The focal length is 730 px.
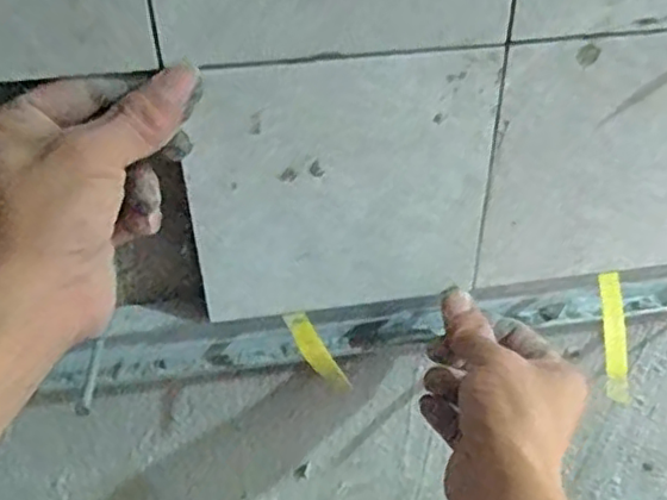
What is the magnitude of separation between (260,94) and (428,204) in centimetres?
10.7

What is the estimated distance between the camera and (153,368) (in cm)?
44.2

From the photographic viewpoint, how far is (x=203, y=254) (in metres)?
0.37

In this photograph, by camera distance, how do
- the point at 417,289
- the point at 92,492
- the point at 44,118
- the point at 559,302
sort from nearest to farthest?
the point at 44,118, the point at 417,289, the point at 559,302, the point at 92,492

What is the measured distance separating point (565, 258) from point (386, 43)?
17.7 centimetres

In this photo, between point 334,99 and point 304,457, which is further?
point 304,457

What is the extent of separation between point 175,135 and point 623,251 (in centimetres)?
26.0

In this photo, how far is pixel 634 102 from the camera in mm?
354

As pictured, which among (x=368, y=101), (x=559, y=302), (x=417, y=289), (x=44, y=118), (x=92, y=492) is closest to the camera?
(x=44, y=118)

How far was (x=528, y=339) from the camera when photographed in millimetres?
409

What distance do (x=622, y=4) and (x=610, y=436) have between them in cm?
38.8

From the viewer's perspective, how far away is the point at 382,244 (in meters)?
0.39

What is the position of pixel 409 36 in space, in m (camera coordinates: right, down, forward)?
(0.032, -0.091, 0.312)

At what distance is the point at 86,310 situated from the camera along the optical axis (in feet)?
0.93

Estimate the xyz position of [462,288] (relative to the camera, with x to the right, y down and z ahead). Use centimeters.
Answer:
(7.4, 2.2, 41.7)

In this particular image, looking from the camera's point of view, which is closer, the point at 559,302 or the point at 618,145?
the point at 618,145

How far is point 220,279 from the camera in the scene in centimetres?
38.4

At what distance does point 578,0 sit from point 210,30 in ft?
0.52

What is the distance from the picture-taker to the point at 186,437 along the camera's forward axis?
1.662ft

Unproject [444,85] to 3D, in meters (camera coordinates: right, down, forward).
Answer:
(0.050, -0.074, 0.330)

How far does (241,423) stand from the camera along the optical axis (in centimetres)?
50.9

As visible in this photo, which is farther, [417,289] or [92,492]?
[92,492]

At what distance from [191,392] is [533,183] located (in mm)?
254
